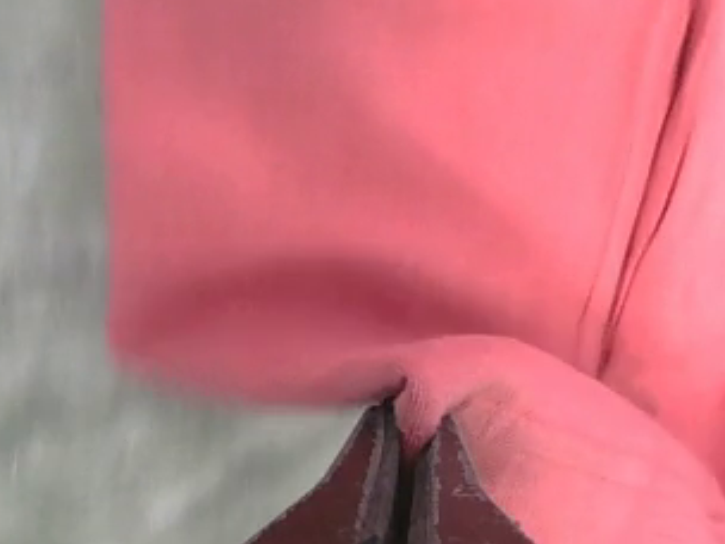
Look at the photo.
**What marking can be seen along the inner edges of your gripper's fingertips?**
Pale, worn scuff marks

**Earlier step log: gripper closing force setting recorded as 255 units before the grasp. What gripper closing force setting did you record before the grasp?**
The recorded gripper closing force setting was 255 units.

**Estimate the real-world distance between the red shirt at pixel (x=459, y=53) and the surface at (x=513, y=299). Use centimeters.**
6.6 cm

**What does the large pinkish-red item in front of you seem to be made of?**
Soft woven or knit fabric

**What's the camera's distance to the surface at (x=354, y=459)? Use centimeters.**
11.9 cm

**How far does the surface at (x=36, y=249) lie from the point of view of this shot? Use centimeters.**
19.1 cm

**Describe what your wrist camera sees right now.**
A pinkish-red piece of fabric fills most of the view, with folds and a seam-like crease on the right. Two dark gripper fingers at the bottom are pinching a fold of it. A blurry grey-green surface shows on the left and at the lower left.

